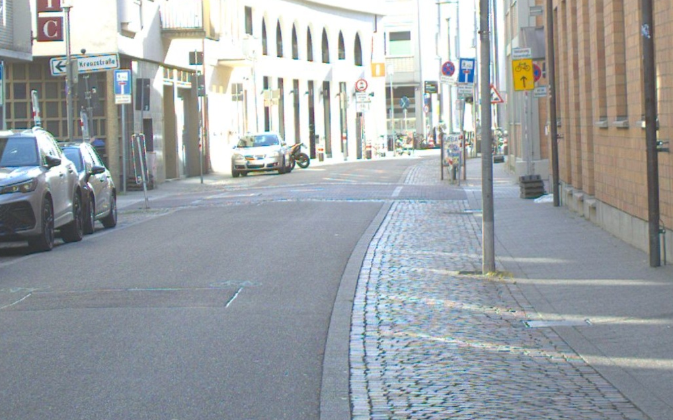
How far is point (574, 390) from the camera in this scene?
12778mm

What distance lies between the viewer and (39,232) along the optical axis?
95.4 ft

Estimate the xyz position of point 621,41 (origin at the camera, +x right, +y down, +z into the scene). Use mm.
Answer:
(3793, -2226, 30282)

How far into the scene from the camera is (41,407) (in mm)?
12001

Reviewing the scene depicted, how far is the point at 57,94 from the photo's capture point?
49390 mm

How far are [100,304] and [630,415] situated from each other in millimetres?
8361

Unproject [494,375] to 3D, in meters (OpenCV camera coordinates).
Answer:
(0.94, 0.98, 13.56)

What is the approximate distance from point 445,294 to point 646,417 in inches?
324

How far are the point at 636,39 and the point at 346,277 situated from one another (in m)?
6.97

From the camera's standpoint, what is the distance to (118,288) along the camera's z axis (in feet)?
69.2

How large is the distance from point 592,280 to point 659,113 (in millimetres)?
4554

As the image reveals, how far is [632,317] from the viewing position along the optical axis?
57.4ft

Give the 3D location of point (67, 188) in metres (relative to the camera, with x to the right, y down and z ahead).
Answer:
(-3.51, -0.28, 29.49)

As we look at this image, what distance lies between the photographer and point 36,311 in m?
18.6

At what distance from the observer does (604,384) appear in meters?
13.1

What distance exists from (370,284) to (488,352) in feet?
20.4

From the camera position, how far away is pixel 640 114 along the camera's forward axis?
27315 millimetres
